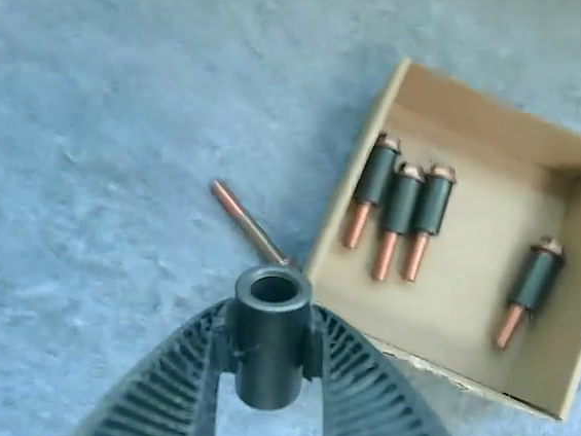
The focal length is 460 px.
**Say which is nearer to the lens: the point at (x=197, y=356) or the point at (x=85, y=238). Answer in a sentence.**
It looks like the point at (x=197, y=356) is nearer.

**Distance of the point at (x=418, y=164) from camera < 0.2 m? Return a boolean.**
False

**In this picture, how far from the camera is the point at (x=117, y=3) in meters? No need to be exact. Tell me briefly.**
0.30 m, roughly.

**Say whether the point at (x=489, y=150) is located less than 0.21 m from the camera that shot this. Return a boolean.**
False

